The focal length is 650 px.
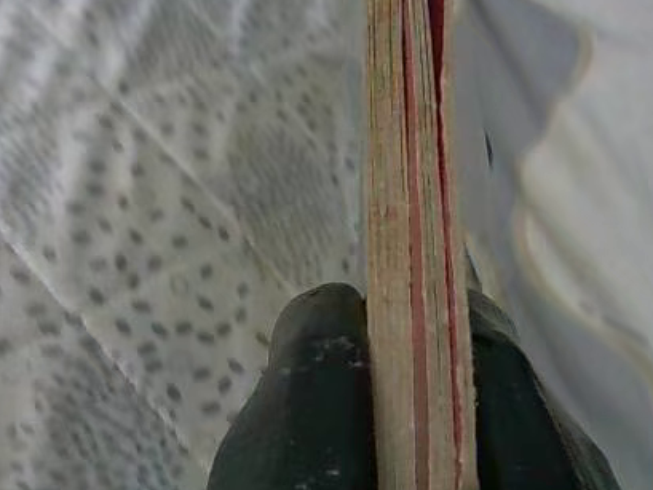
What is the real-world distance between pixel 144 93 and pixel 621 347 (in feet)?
0.891

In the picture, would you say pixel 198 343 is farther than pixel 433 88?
Yes

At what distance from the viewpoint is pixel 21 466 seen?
231 millimetres

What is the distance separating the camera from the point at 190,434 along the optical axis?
0.263 meters

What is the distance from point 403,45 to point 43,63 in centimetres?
30.9

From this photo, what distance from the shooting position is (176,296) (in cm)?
29.7

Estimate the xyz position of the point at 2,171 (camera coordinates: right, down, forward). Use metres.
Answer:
(-0.145, -0.033, 0.295)

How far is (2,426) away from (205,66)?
0.781ft

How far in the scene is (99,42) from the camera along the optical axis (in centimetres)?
36.7

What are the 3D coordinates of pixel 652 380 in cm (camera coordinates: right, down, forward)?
(12.8, 5.4, 24.9)

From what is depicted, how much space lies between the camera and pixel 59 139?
1.045 feet

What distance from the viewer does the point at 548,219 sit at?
12.26 inches

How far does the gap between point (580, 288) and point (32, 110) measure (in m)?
0.271

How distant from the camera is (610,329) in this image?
0.268 metres

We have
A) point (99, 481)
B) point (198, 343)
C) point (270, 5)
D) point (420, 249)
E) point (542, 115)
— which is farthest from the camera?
point (270, 5)

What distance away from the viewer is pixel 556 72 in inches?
13.47

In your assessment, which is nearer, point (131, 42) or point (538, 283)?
point (538, 283)
